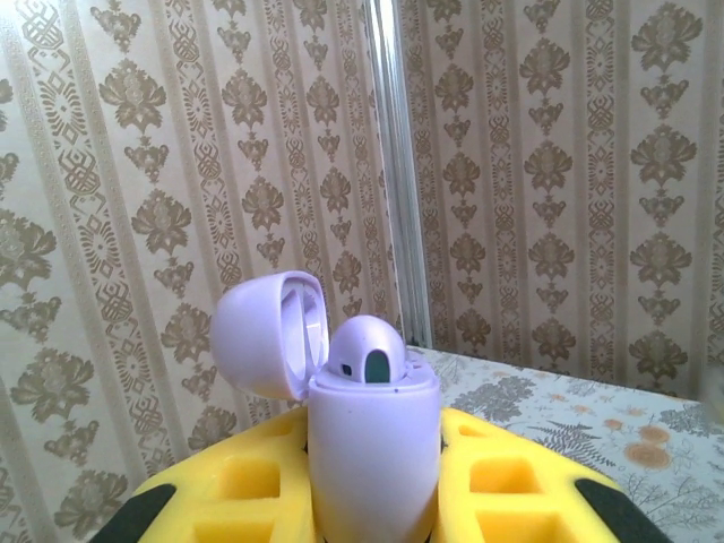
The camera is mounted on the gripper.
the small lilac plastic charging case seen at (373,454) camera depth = 5.7 centimeters.
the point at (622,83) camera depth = 55.1 centimeters.
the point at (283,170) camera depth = 62.2 centimeters.
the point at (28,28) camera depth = 39.9 centimeters.
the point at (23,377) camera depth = 40.8 centimeters.
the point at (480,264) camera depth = 74.9 centimeters.
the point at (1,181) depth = 39.0 centimeters.
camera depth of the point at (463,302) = 79.1 centimeters.
